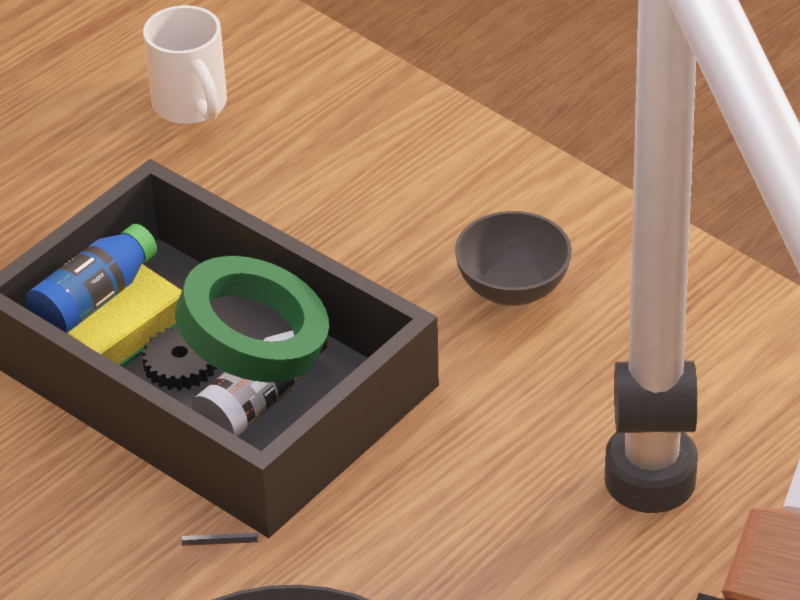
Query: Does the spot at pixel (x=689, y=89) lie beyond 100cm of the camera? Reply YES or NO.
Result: YES
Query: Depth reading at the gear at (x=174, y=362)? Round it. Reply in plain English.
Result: Approximately 204cm.
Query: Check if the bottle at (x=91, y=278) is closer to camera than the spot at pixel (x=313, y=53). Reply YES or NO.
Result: YES
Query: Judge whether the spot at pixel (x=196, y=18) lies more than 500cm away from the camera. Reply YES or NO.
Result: NO
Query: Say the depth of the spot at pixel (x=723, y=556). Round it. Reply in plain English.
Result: The camera is 191cm from the spot at pixel (x=723, y=556).
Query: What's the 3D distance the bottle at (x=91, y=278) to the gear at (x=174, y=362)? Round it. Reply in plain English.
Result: roughly 9cm
